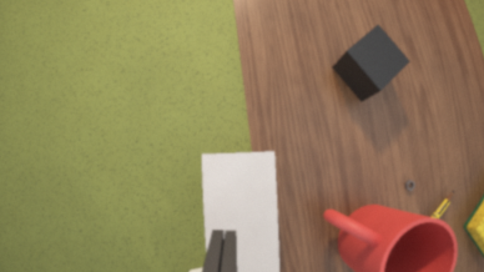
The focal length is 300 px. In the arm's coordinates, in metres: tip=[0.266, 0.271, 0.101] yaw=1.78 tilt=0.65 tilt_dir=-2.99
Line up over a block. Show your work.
Block: pixel (243, 207)
Where the gripper would land if lowered vertically: (229, 219)
Error right in the picture: about 0.009 m
Error up in the picture: about 0.009 m
Picture right, in the arm's axes = (cos(yaw), sin(yaw)) = (cos(1.78), sin(1.78)) = (-0.208, 0.978)
Picture up, in the arm's axes = (-sin(yaw), cos(yaw)) = (-0.978, -0.208)
Move = error right * picture right + error up * picture up = 0.009 * (-0.208, 0.978) + 0.009 * (-0.978, -0.208) = (-0.011, 0.007) m
Goal = tip + move = (0.266, 0.271) + (-0.011, 0.007) = (0.255, 0.278) m
Distance to move = sqrt((-0.011)^2 + 0.007^2) = 0.013 m
Lined up to begin with (within 0.02 m)? 0.013 < 0.02, so yes
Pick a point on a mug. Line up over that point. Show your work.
Mug: pixel (407, 260)
Where the gripper would land if lowered vertically: (229, 219)
Error right in the picture: about 0.157 m
Error up in the picture: about -0.051 m
Picture right, in the arm's axes = (cos(yaw), sin(yaw)) = (cos(1.78), sin(1.78)) = (-0.208, 0.978)
Picture up, in the arm's axes = (-sin(yaw), cos(yaw)) = (-0.978, -0.208)
Move = error right * picture right + error up * picture up = 0.157 * (-0.208, 0.978) + (-0.051) * (-0.978, -0.208) = (0.017, 0.164) m
Goal = tip + move = (0.266, 0.271) + (0.017, 0.164) = (0.283, 0.435) m
Distance to move = sqrt(0.017^2 + 0.164^2) = 0.165 m
Lined up to begin with (within 0.02 m)? 0.165 >= 0.02, so no
